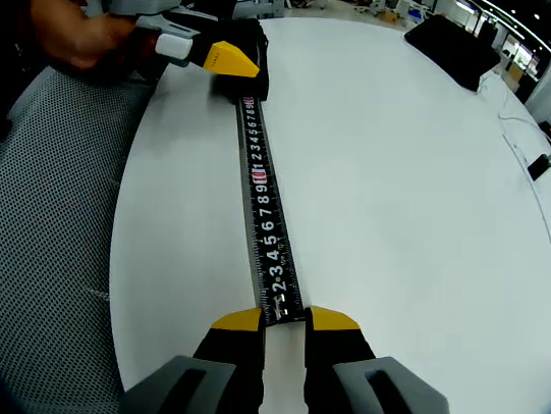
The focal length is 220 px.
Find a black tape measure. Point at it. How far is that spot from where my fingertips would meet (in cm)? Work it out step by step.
Where the fingertips would meet: pixel (291, 297), depth ≈ 12.5 cm
Black tape measure: pixel (270, 253), depth ≈ 12.5 cm
Ahead = object depth − fingertip depth = 12.5 − 12.5 = 0.0 cm
Right of the fingertips ≈ -1.3 cm
Down from the fingertips ≈ -3.0 cm
Distance = √(ahead² + right² + down²) = √(0.0² + (-1.3)² + (-3.0)²) = 3.3 cm
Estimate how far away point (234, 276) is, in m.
0.130
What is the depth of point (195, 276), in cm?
13.0
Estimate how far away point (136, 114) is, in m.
0.224
